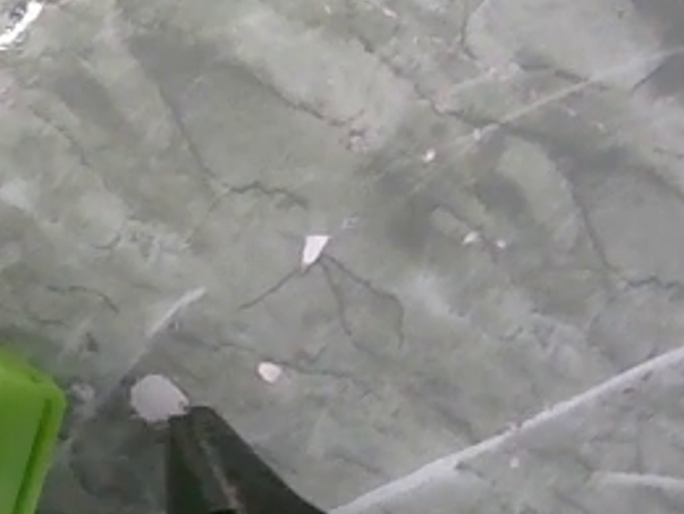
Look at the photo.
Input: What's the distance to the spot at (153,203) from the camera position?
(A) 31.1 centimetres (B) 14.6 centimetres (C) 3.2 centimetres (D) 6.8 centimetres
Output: B
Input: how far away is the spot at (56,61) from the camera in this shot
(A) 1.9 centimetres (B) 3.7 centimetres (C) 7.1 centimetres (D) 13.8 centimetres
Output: D
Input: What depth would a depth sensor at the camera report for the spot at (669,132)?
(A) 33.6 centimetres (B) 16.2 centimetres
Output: B
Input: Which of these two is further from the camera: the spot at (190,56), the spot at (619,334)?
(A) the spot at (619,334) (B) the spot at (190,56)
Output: A
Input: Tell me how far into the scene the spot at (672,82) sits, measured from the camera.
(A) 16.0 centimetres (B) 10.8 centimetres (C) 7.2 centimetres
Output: A
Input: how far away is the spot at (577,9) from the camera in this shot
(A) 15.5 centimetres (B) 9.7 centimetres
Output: A
